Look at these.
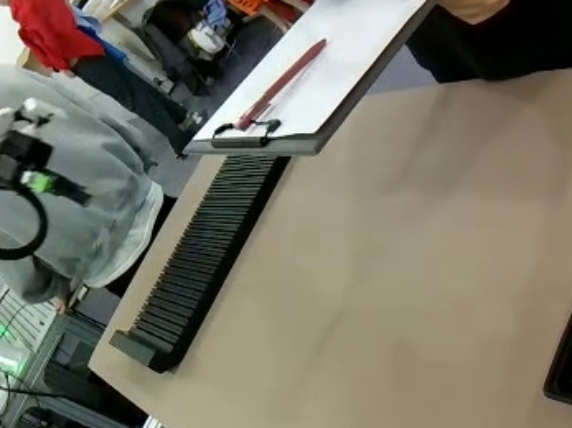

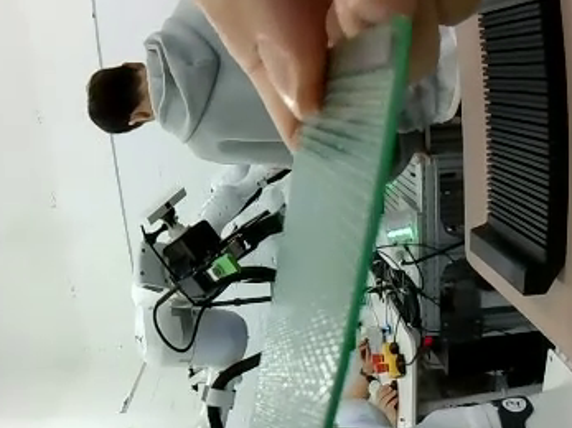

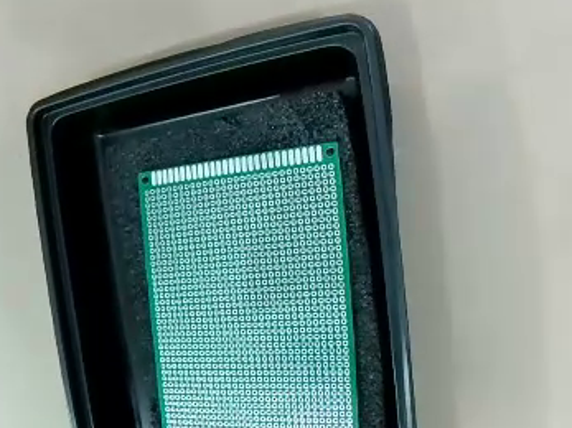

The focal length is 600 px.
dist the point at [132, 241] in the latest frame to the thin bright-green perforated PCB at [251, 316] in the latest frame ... 5.9 centimeters
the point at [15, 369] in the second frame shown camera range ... 509.9 centimeters
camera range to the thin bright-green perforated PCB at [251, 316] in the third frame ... 22.4 centimeters
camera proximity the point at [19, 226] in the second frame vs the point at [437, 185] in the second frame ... the point at [437, 185] in the second frame
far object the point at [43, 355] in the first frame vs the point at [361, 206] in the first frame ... the point at [43, 355] in the first frame
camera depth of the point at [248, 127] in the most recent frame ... 22.3 centimeters
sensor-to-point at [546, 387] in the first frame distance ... 44.0 centimeters
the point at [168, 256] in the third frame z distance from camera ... 23.3 centimeters
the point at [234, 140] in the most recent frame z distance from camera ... 22.5 centimeters
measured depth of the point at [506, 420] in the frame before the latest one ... 76.3 centimeters
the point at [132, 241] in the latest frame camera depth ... 23.7 centimeters
